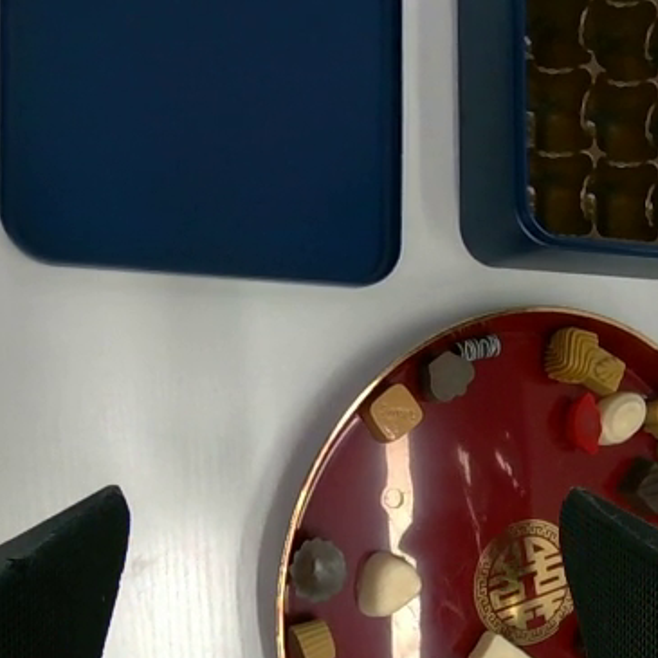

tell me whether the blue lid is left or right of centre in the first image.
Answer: Left
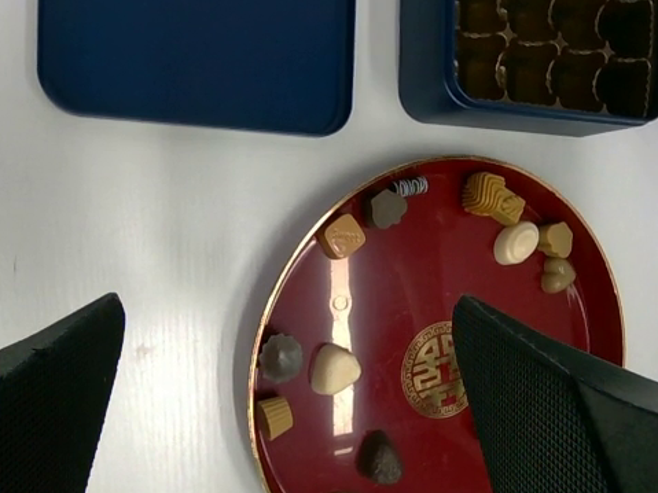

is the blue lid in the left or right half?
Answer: Left
